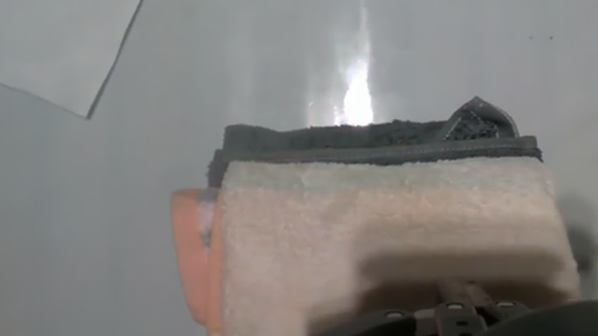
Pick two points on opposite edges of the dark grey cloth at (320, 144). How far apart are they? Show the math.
True span: about 16.4 cm
Endpoints: (215, 153), (515, 128)
Span in pixels = sqrt((515 - 215)^2 + (153 - 128)^2) = 301 px
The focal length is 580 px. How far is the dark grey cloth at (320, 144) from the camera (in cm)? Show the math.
Distance from the camera = focal length * true span / span in pixels = 580 * 16.4 / 301 = 31.6 cm
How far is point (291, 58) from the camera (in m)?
0.369
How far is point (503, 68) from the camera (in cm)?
36.9
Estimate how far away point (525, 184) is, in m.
0.278
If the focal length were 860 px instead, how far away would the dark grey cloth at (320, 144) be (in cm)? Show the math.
Distance from the camera = focal length * true span / span in pixels = 860 * 16.4 / 301 = 46.9 cm
